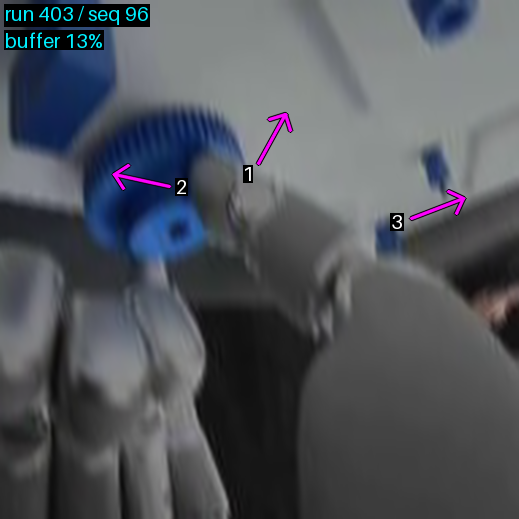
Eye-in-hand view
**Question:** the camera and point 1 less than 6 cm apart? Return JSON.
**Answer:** {"estimate": false}

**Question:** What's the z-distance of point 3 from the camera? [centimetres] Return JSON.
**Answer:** {"estimate_cm": 30.1}

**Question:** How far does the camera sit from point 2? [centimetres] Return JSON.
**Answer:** {"estimate_cm": 11.1}

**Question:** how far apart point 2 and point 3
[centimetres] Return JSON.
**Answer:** {"estimate_cm": 29.9}

